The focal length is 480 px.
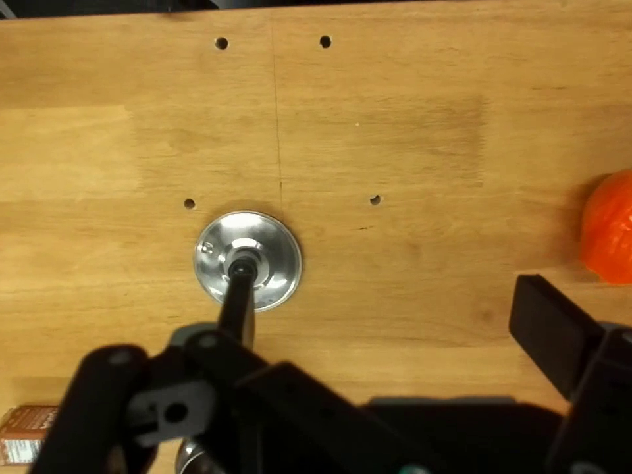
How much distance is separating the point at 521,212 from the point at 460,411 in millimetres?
355

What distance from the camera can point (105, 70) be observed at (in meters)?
0.379

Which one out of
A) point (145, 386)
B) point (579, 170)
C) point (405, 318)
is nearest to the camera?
point (145, 386)

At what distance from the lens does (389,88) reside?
0.383 m

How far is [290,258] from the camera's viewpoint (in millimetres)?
416

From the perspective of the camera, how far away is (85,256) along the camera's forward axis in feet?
1.410

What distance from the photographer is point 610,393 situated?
9.1 centimetres

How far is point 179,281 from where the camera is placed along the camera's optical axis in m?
0.436

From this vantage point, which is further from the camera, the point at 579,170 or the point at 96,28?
the point at 579,170

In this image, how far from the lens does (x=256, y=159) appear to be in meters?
0.401

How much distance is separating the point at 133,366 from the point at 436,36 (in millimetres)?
349

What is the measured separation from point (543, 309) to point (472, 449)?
74mm

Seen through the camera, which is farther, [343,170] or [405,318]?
[405,318]

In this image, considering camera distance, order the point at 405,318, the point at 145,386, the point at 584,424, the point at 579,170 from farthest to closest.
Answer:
1. the point at 405,318
2. the point at 579,170
3. the point at 145,386
4. the point at 584,424

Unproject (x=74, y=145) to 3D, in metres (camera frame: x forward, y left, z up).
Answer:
(0.398, 0.202, 0.076)

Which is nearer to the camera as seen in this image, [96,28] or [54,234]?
[96,28]

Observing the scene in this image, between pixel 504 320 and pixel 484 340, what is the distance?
26 millimetres

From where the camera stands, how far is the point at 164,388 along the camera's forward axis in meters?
0.106

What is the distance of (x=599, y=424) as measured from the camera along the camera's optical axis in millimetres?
81

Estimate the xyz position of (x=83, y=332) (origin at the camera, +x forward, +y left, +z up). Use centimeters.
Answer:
(45.4, 22.2, -9.1)

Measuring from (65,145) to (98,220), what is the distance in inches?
2.68

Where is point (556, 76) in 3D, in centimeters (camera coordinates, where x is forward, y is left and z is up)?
(38.0, -18.5, 12.4)
